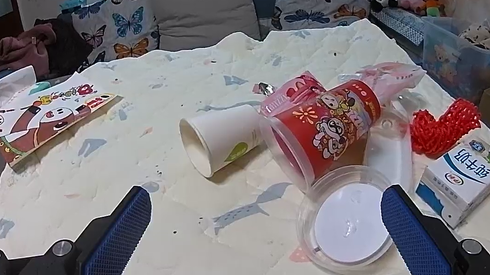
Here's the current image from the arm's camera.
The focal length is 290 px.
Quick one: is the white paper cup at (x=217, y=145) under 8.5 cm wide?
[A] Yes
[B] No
[A] Yes
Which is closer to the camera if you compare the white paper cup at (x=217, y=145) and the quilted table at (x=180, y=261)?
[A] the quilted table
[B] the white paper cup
[A] the quilted table
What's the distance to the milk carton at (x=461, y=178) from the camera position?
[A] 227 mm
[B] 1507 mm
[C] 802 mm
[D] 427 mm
[A] 227 mm
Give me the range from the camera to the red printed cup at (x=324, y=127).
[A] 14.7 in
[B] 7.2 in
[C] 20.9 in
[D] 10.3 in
[D] 10.3 in
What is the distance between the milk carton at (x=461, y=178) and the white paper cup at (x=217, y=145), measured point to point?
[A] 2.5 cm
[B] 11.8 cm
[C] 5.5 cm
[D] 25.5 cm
[D] 25.5 cm
